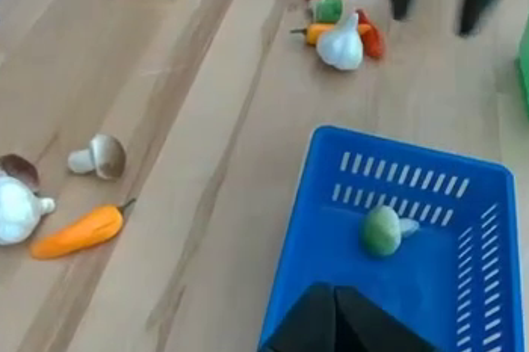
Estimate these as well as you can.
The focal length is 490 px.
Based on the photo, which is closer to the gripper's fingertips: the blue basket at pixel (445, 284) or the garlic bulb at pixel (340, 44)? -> the blue basket
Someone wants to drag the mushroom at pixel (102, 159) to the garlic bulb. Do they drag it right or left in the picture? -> right
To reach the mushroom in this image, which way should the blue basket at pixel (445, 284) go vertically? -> up
